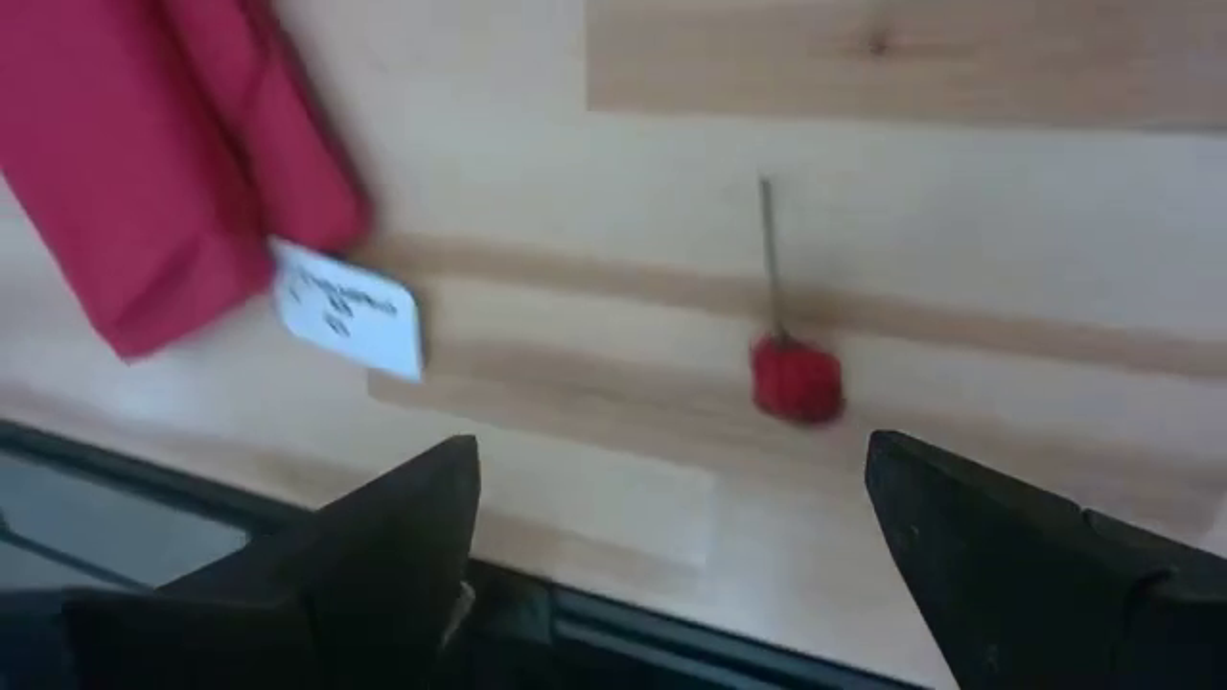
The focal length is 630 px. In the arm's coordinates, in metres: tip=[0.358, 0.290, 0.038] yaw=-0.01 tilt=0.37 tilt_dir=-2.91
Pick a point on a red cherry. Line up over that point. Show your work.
Red cherry: at (796, 376)
Where the gripper would land: (726, 350)
Gap right in the picture ≈ 0.017 m
Gap up in the picture ≈ 0.005 m (measured in the arm's xy plane; from this camera angle, the point appears below the landing spot)
Picture right, in the arm's axes = (cos(yaw), sin(yaw)) = (cos(-0.01), sin(-0.01)) = (1.000, -0.010)
Picture up, in the arm's axes = (-sin(yaw), cos(yaw)) = (0.010, 1.000)
Move = gap right × picture right + gap up × picture up = 0.017 × (1.000, -0.010) + 0.005 × (0.010, 1.000) = (0.017, 0.005) m
New position = tip + move = (0.358, 0.290) + (0.017, 0.005) = (0.375, 0.295) m
Length of the move = √(0.017² + 0.005²) = 0.018 m
Lined up to begin with (within 0.02 m)? 0.018 < 0.02, so yes
